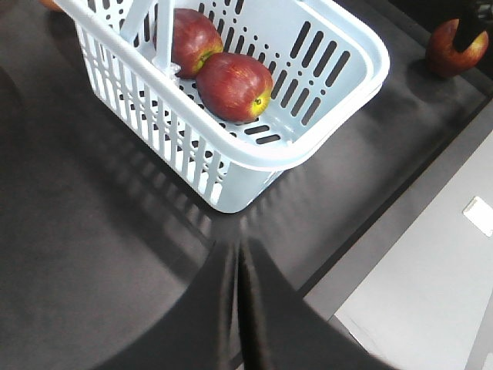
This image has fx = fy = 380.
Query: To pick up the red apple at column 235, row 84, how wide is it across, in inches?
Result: roughly 3.0in
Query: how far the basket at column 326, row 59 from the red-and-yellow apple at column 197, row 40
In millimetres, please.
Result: roughly 132mm
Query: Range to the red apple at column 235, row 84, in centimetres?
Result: roughly 37.0cm
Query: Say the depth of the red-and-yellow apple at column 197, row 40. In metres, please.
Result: roughly 0.394m
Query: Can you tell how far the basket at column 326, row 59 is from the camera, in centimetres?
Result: roughly 38.5cm
